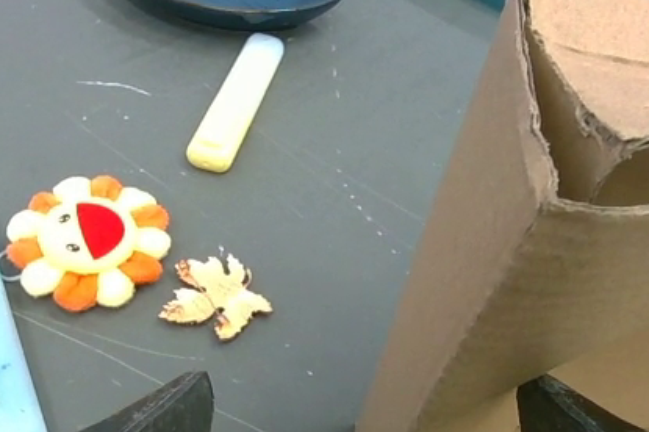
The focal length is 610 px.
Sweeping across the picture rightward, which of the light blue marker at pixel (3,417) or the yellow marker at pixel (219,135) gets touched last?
the yellow marker

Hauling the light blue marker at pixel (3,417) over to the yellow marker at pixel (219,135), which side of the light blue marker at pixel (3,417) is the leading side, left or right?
right

